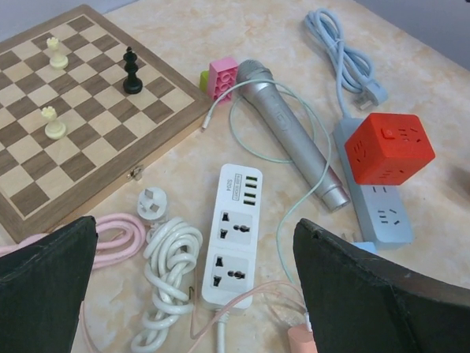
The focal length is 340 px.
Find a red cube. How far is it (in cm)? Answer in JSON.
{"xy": [389, 148], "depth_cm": 35.0}
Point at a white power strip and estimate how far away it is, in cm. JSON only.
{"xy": [233, 236], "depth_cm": 35.1}
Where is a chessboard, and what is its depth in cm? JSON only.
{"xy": [40, 178], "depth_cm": 37.6}
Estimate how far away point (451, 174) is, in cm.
44.8
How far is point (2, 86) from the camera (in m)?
0.440
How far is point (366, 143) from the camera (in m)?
0.376
